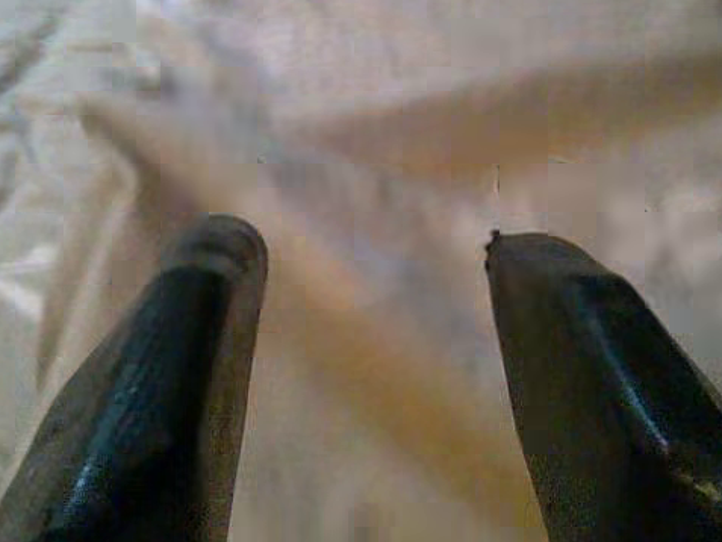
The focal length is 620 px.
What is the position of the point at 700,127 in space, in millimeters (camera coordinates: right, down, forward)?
(126, -53, 222)

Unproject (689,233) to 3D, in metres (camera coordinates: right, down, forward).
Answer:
(0.112, -0.013, 0.207)

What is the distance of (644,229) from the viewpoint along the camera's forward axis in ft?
0.691

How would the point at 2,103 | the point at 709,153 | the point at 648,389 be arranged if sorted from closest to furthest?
the point at 648,389
the point at 709,153
the point at 2,103

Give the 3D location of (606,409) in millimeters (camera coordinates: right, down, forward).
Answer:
(25, 14, 64)

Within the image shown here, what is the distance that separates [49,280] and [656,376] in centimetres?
22.2

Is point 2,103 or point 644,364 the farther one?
point 2,103

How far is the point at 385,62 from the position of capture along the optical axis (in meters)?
0.252

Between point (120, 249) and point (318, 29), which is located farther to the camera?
point (318, 29)

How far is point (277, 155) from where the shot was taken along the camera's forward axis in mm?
236

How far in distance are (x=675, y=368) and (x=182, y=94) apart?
0.776 ft

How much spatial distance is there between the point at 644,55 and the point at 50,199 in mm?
248

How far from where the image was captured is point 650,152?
0.218 m

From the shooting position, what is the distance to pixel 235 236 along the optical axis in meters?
0.090

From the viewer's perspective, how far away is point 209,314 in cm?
6.9

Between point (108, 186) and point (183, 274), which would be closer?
point (183, 274)

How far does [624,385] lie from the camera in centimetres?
6.3

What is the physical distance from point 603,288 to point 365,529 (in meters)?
0.156

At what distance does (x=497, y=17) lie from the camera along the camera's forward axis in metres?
0.258

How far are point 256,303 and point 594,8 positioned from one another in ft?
0.777

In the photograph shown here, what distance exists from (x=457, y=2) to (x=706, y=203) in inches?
5.32

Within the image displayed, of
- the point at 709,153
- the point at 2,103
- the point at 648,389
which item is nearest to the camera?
the point at 648,389

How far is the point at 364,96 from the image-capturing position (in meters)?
0.245
